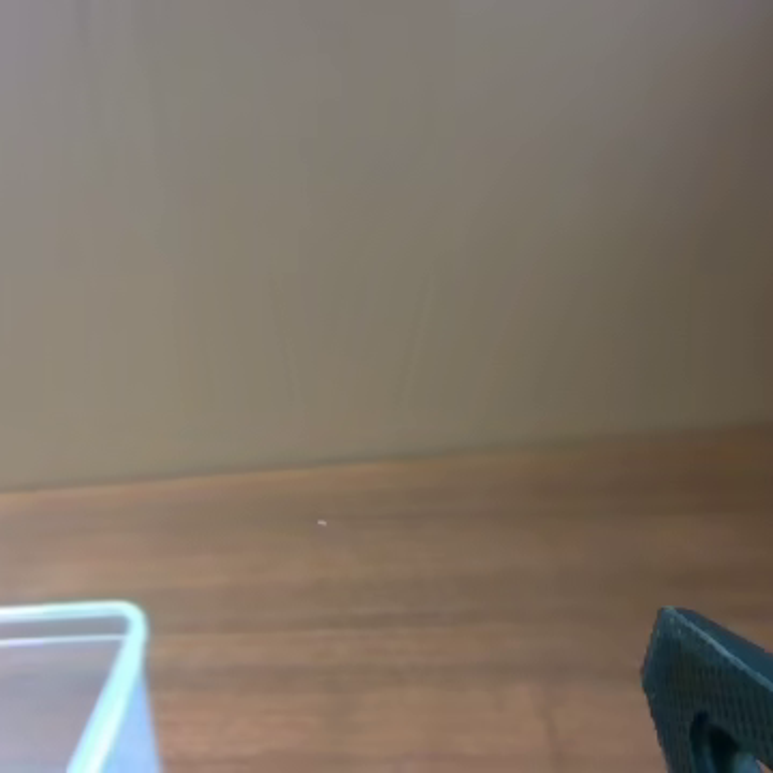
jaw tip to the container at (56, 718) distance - 11.7 in.
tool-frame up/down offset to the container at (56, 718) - Down by 8.5 in.
